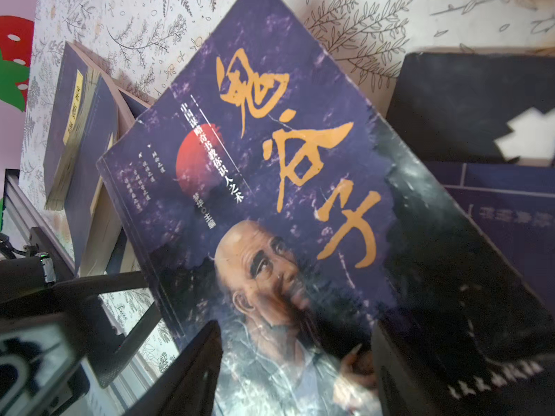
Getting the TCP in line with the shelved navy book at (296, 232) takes 0.001 m to the left and 0.030 m up.
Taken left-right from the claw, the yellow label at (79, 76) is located 0.271 m to the left.
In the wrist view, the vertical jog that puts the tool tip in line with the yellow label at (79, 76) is 0.087 m up.
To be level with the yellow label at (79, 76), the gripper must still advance 0.260 m.
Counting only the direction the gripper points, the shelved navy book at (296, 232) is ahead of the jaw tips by 0.025 m.
